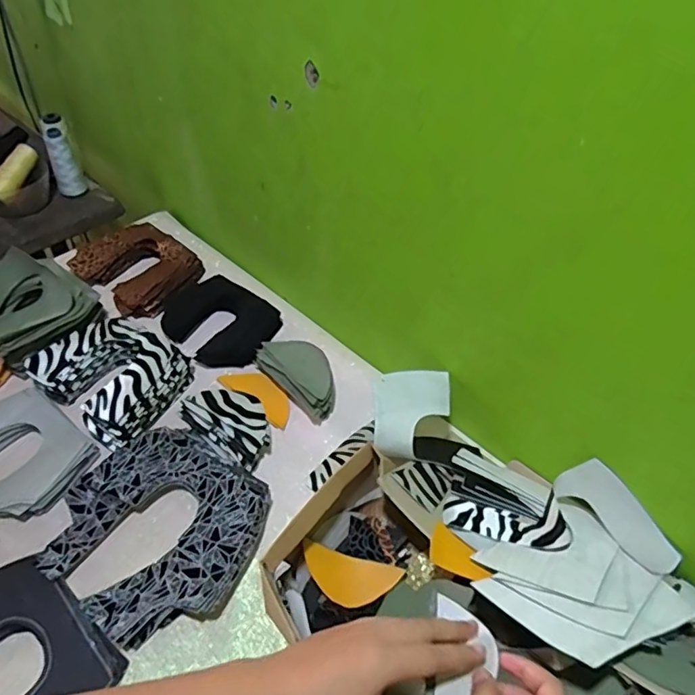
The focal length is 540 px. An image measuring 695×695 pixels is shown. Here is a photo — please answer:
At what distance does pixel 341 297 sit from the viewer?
0.71m

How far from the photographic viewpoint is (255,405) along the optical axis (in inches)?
25.13

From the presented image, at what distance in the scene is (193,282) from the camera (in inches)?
31.45

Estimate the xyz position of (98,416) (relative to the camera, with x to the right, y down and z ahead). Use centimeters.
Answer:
(-27.6, 7.7, 59.8)

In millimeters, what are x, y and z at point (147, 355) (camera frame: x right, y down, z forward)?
(-245, 10, 660)

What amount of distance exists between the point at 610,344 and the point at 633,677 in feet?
0.86

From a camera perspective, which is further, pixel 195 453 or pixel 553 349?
pixel 195 453

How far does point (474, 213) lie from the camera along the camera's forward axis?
51.1cm

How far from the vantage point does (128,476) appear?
57.2cm

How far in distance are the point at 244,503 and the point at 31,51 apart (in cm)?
94.6

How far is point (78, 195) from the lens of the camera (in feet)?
3.13

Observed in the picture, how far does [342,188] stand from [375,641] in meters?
0.45

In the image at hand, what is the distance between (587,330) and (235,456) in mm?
389

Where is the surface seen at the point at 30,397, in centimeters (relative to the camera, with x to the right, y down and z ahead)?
(-37.1, 5.9, 63.1)

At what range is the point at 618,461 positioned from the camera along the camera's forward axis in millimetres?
521

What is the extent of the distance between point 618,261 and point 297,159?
368mm

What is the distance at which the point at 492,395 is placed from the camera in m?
0.61

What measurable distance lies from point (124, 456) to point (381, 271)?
356mm

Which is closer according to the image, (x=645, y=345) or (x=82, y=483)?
(x=645, y=345)

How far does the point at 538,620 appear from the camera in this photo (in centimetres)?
41.1

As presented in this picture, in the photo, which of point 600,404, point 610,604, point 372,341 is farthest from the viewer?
point 372,341

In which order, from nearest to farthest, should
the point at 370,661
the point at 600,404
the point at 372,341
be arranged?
the point at 370,661 < the point at 600,404 < the point at 372,341

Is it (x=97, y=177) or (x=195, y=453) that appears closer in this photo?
(x=195, y=453)
